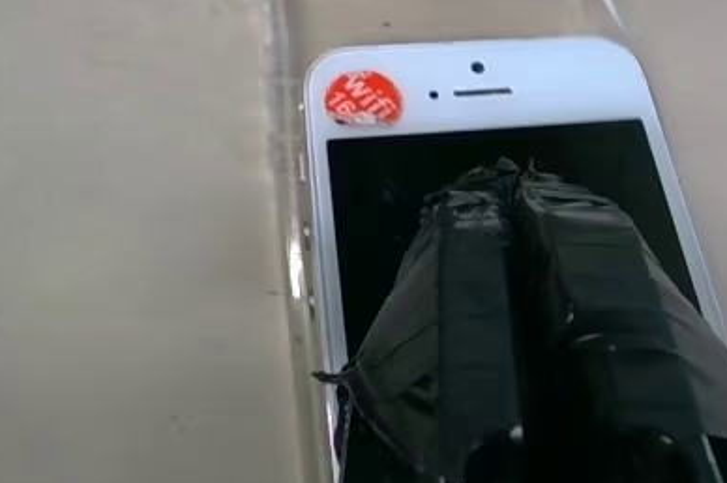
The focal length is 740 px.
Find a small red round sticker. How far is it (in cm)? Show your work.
Pixel: (360, 98)
Edges: (326, 98), (401, 98)
Span in the image = 401 − 326 = 75 px
True span ≈ 1.2 cm
Distance = focal length × true span ÷ span in the image = 740 × 1.2 ÷ 75 = 11.8 cm
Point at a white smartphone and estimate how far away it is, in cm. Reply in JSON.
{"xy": [403, 118], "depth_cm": 11.4}
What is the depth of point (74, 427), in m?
0.091
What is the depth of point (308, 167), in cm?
10.8
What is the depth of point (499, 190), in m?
0.094
